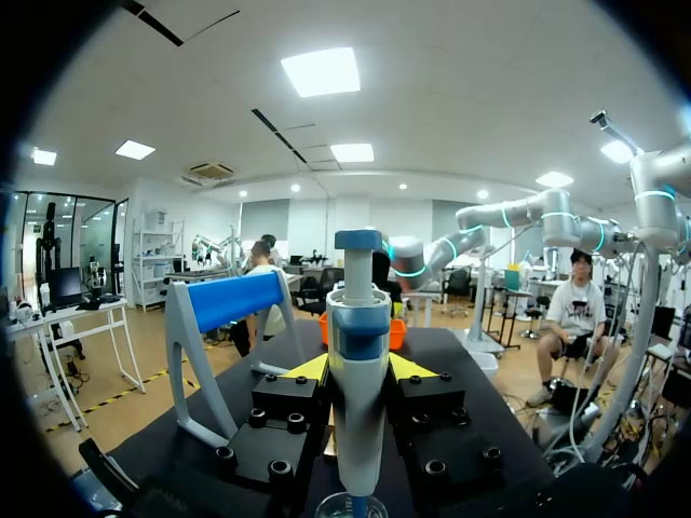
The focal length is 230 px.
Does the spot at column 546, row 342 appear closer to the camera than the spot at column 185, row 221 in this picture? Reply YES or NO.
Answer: YES
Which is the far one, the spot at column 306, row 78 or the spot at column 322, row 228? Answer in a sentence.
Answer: Seen from the camera, of the spot at column 306, row 78 and the spot at column 322, row 228 the further one is the spot at column 322, row 228.
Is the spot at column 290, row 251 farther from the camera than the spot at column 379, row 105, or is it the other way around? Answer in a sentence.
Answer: Between the spot at column 290, row 251 and the spot at column 379, row 105, the one lying at greater depth is the spot at column 290, row 251.
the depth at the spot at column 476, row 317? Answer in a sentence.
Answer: In this image, the depth of the spot at column 476, row 317 is roughly 2.46 m.
